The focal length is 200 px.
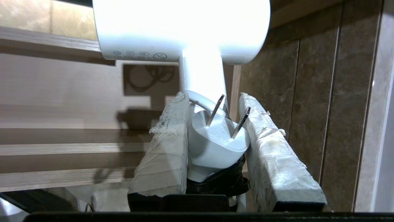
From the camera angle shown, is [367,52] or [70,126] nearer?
[367,52]

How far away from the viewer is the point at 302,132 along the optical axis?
0.400m

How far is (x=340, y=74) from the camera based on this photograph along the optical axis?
330 mm

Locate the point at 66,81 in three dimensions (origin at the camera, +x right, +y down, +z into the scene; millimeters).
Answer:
(-289, -64, 432)

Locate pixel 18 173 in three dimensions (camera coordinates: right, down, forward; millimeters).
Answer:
(-246, 87, 267)

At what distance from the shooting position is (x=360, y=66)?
30.2 centimetres

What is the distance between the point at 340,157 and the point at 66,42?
0.496 meters

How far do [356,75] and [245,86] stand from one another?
0.321 metres

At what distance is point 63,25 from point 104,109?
0.382 metres

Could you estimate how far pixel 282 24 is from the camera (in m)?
0.443

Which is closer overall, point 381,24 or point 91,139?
point 381,24

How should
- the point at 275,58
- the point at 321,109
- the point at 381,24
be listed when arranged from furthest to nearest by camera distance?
the point at 275,58, the point at 321,109, the point at 381,24

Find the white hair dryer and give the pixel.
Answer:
(181, 30)

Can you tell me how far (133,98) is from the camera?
48.4 cm

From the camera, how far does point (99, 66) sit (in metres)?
0.450

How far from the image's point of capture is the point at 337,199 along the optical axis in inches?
13.16

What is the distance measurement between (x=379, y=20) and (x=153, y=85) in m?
0.435

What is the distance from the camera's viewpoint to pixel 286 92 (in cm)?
44.3
